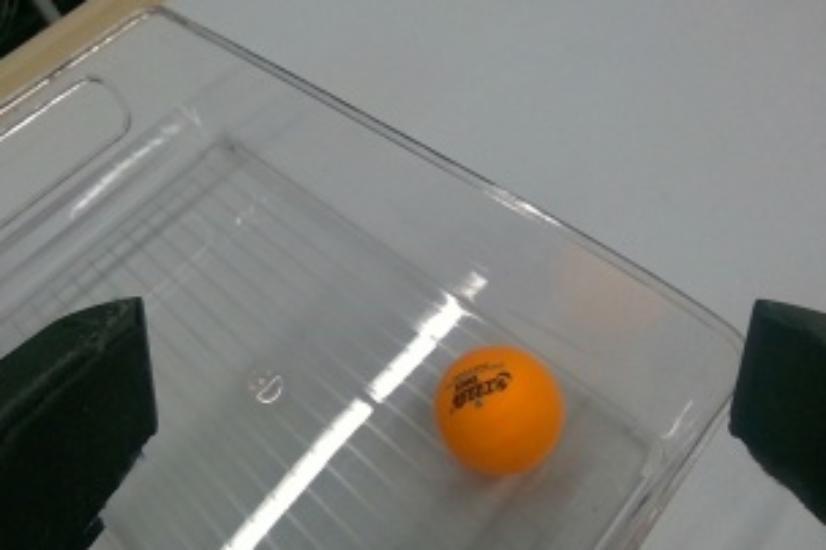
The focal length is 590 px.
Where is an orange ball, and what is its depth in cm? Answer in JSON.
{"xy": [500, 409], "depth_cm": 17.2}
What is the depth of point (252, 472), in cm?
21.9
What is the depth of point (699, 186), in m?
0.26
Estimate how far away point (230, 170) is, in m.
0.30
